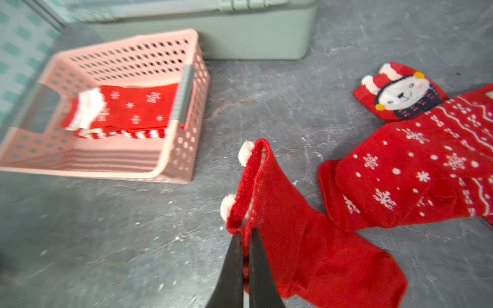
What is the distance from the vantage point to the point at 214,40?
0.935ft

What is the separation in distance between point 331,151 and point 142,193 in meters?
0.296

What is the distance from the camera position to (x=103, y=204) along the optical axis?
0.288 metres

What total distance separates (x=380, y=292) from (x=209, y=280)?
0.184 metres

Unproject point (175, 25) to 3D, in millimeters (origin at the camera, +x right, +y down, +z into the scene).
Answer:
(-106, -182, 272)

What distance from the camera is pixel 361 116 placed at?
243 millimetres

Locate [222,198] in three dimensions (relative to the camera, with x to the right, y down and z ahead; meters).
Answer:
(-0.029, 0.065, 0.246)

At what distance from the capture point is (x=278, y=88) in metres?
0.290

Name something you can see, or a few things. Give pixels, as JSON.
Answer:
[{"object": "red sock", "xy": [287, 226]}]

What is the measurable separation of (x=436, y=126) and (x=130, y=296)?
0.418 meters

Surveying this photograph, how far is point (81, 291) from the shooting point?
244 mm

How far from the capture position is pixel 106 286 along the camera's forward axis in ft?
0.784

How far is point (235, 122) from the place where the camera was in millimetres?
285

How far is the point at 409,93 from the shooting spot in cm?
22.4

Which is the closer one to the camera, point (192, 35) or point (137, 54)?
point (192, 35)

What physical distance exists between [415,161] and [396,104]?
0.267 feet

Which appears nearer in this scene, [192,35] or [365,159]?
[365,159]

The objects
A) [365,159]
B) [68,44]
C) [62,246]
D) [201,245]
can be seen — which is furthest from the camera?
[68,44]
